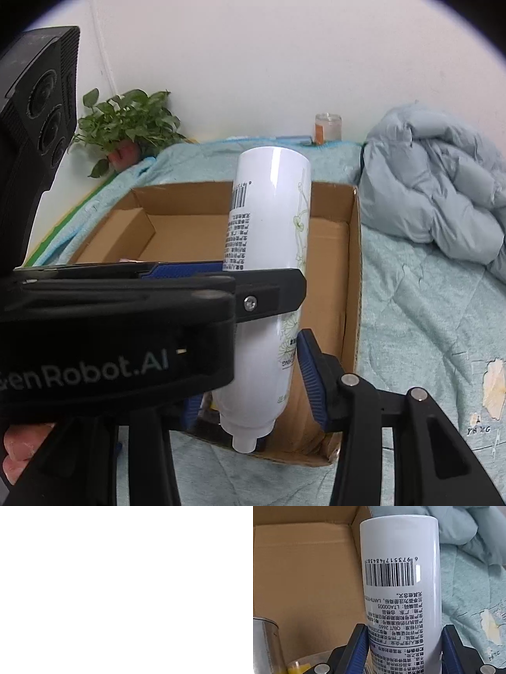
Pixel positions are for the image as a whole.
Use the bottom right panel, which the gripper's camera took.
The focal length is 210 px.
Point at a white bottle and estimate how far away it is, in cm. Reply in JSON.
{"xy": [402, 584], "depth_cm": 10.0}
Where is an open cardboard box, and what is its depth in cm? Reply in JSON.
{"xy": [287, 560], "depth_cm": 31.8}
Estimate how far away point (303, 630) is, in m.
0.273
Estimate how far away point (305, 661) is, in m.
0.181
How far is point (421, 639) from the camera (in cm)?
10.2
